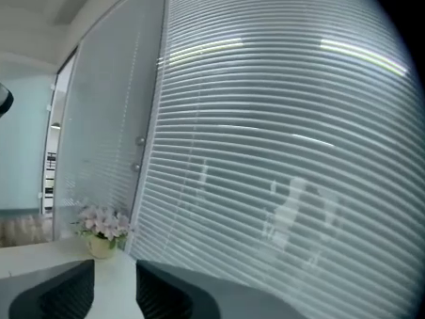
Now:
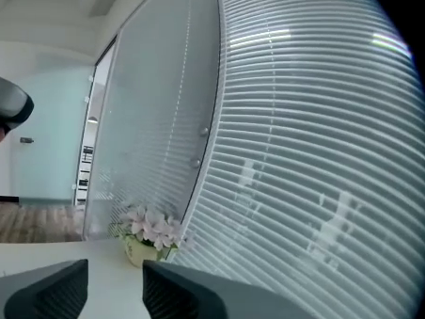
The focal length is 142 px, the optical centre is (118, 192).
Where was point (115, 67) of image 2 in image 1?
[75, 75]
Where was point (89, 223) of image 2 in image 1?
[58, 230]
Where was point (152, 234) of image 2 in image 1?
[103, 227]
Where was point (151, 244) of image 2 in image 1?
[104, 236]
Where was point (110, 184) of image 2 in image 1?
[75, 191]
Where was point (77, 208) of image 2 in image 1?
[45, 216]
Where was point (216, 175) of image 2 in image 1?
[155, 175]
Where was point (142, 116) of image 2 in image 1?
[97, 126]
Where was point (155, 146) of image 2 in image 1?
[108, 153]
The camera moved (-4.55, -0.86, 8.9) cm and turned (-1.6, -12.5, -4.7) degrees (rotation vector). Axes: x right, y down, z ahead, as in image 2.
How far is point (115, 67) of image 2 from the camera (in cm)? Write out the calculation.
Same point in image 1: (75, 75)
Lens distortion: too large to triangulate
Depth ≈ 103.5 cm
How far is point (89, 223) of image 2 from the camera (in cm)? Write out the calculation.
Same point in image 1: (58, 230)
Lens distortion: too large to triangulate
Depth ≈ 138.5 cm
